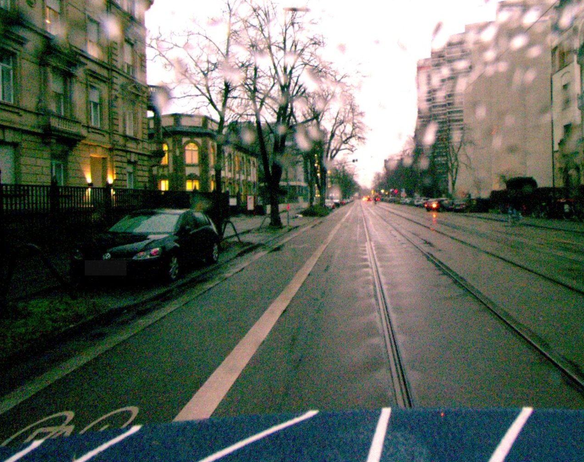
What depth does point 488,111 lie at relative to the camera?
58.5 metres

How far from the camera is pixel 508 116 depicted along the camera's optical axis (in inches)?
1802

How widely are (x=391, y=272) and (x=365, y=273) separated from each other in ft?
1.84

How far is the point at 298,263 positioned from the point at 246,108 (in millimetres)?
10011

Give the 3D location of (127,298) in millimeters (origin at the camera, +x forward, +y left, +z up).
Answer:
(8545, 2817, -1187)

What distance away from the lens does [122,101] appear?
92.1 feet

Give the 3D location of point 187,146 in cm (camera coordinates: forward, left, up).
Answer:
(4199, 928, 802)

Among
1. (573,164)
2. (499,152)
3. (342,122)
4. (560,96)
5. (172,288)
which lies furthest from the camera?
(342,122)

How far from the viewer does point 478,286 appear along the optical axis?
23.4 ft

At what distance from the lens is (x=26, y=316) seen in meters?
6.74

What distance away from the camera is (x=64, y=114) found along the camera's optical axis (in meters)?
23.6

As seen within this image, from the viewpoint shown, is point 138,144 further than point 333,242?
Yes

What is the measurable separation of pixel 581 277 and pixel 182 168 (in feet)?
126

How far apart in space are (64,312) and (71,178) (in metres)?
19.1

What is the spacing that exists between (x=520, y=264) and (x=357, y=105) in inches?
1749

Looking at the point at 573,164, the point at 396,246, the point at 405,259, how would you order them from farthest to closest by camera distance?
the point at 573,164, the point at 396,246, the point at 405,259

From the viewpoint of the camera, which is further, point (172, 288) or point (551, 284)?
point (172, 288)

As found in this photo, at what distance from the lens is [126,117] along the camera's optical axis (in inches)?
1132

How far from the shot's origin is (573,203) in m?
21.1

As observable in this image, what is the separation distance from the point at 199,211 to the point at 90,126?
24.9 ft

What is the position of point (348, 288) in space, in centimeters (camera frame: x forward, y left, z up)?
(785, -111, -106)

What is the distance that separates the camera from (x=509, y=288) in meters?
6.71

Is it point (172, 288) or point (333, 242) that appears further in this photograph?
point (333, 242)
